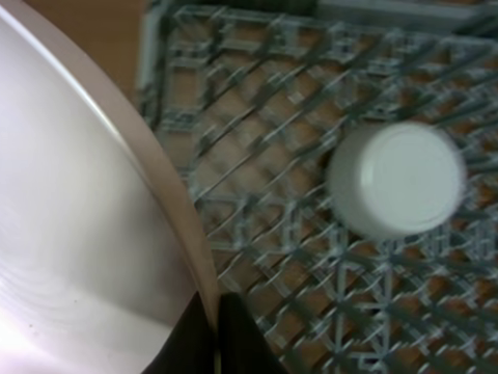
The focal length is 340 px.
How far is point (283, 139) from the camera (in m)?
0.374
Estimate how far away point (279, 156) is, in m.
0.372
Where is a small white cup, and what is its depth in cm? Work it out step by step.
Position in the image: (397, 167)
Edges: (391, 125), (402, 236)
Size in pixels = √((402 - 391)² + (236 - 125)²) = 112 px
Actual size ≈ 9.8 cm
Distance = focal length × actual size / size in pixels = 340 × 9.8 / 112 = 29.8 cm
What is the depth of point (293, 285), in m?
0.364
